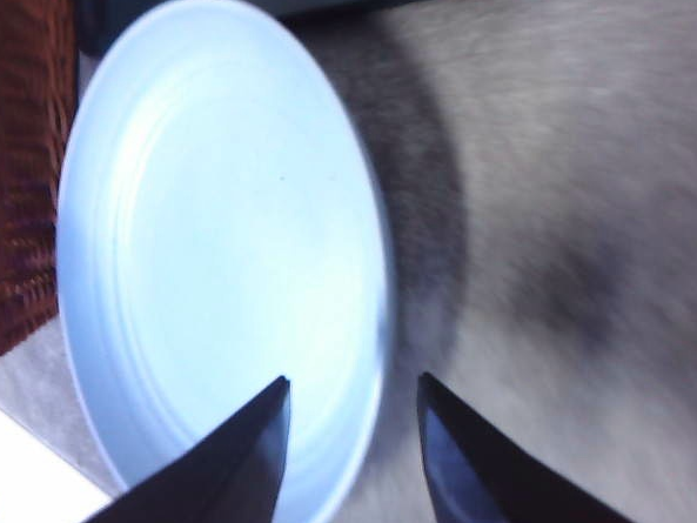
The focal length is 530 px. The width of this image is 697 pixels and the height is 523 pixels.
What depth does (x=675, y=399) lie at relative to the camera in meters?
0.117

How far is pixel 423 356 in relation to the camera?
15.8cm

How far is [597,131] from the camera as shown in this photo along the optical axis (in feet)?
0.410

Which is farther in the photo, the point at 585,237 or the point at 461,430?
the point at 585,237

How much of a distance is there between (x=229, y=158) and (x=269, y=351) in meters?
0.076

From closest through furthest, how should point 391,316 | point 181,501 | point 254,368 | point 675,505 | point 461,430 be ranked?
point 181,501 < point 461,430 < point 675,505 < point 391,316 < point 254,368

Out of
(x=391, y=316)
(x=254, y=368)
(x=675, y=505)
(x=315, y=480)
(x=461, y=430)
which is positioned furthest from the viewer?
(x=254, y=368)

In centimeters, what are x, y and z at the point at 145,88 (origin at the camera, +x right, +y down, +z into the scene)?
(-8.3, -7.1, 21.9)

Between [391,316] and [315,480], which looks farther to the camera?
[315,480]

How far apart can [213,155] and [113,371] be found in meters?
0.115

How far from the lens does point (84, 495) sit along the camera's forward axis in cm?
31.7

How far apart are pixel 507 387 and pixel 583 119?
2.77 inches

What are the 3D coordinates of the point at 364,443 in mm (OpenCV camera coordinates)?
(5, 52, 150)

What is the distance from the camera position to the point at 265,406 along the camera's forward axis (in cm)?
10.4

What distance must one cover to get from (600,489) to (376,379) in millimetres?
61

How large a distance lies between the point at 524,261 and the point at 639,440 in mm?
49

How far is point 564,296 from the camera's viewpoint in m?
0.131

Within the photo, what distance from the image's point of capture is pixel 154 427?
0.239m

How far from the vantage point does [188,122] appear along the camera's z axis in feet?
0.723

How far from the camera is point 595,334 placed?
127 millimetres

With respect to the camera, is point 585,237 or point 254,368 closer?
point 585,237

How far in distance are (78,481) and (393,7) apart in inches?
12.42

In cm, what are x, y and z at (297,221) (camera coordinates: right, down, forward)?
(-1.8, -1.4, 18.5)
